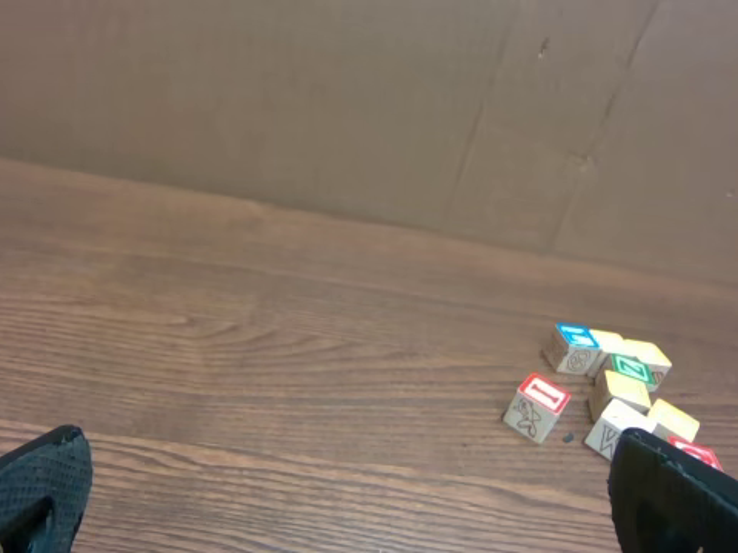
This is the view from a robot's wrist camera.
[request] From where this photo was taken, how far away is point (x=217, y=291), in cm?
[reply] 42.3 cm
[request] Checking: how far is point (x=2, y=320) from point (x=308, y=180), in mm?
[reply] 357 mm
